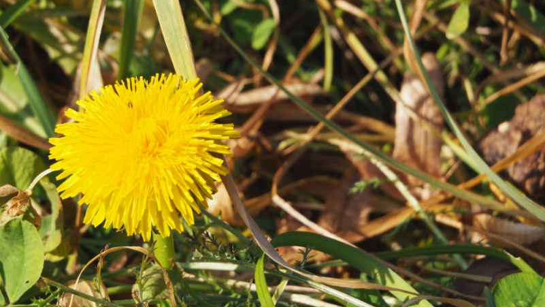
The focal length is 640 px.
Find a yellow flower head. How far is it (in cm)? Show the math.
Pixel: (143, 153)
Endpoints: (59, 187), (232, 124)
Apparent size = √((232 - 59)² + (187 - 124)²) = 184 px
Real size ≈ 3.7 cm
Distance = focal length × real size / apparent size = 640 × 3.7 / 184 = 12.9 cm
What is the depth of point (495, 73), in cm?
21.2
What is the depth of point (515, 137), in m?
0.193
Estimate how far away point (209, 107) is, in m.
0.133
